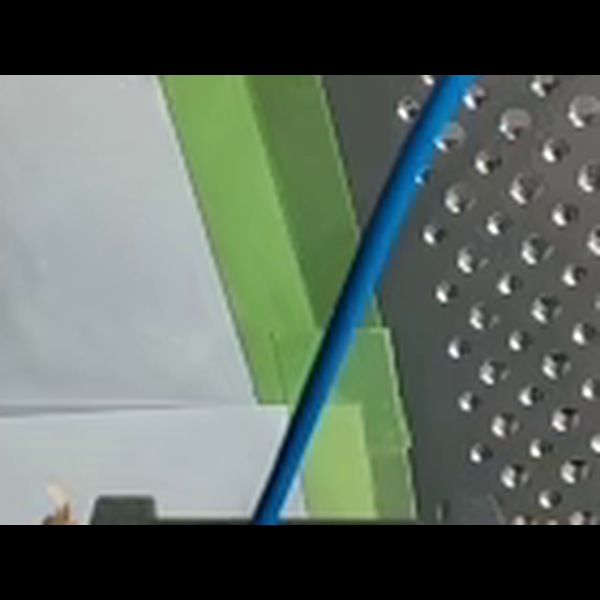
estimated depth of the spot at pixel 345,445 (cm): 44.5
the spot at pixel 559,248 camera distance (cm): 39.8
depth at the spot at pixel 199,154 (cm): 41.2
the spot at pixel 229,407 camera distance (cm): 45.0
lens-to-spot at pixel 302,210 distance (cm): 41.2
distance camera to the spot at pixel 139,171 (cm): 42.0
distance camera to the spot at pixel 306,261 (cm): 41.9
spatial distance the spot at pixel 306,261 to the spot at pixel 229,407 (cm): 6.5
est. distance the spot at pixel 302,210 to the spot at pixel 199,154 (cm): 3.7
